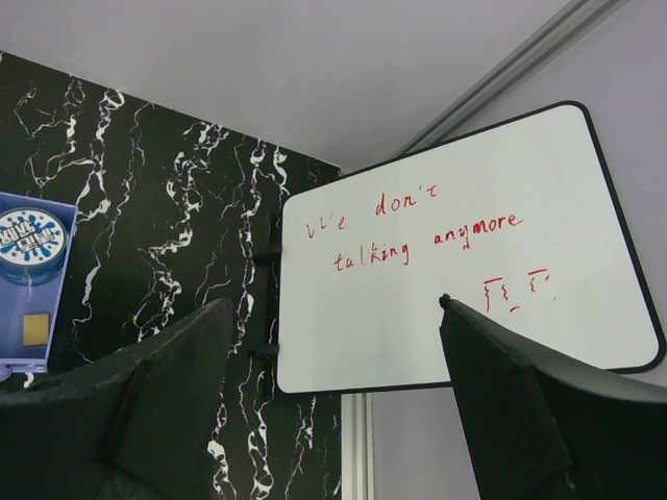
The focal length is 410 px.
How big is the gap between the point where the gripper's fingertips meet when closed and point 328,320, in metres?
0.378

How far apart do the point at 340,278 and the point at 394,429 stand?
252 millimetres

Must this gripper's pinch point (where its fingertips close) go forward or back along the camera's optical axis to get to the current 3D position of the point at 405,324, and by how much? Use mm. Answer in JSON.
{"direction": "forward", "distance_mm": 317}

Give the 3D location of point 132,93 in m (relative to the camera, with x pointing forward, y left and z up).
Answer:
(0.589, 0.298, 0.235)

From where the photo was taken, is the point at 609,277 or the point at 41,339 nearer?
the point at 609,277

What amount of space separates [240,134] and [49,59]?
10.46 inches

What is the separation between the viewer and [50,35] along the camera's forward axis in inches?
19.69

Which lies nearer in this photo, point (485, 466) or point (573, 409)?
point (573, 409)

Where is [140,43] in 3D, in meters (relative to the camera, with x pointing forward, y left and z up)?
(0.508, 0.248, 0.266)

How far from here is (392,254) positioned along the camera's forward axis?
50.6 cm

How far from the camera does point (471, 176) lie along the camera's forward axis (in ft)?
1.595

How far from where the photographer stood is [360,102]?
605 millimetres

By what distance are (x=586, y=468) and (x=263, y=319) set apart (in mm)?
536

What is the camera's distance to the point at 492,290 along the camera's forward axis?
1.407 feet

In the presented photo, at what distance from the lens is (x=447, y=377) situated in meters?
0.422

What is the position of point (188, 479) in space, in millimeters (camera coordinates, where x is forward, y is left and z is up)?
(107, 39, -60)

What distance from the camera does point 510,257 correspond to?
0.430m

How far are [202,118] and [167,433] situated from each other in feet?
2.054

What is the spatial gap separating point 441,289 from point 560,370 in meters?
0.384

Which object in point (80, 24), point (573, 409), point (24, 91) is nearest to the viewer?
point (573, 409)

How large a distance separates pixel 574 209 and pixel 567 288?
82 mm

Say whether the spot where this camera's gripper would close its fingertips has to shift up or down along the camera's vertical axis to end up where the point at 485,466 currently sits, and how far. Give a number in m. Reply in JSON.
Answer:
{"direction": "down", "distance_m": 0.036}

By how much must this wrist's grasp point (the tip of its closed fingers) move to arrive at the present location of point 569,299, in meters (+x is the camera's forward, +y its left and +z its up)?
(0.238, -0.223, -0.024)

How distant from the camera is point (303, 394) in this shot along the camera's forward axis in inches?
19.88

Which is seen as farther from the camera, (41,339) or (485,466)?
(41,339)

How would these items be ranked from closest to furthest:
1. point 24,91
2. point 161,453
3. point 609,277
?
point 161,453 → point 609,277 → point 24,91

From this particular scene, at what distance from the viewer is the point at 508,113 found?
0.537 m
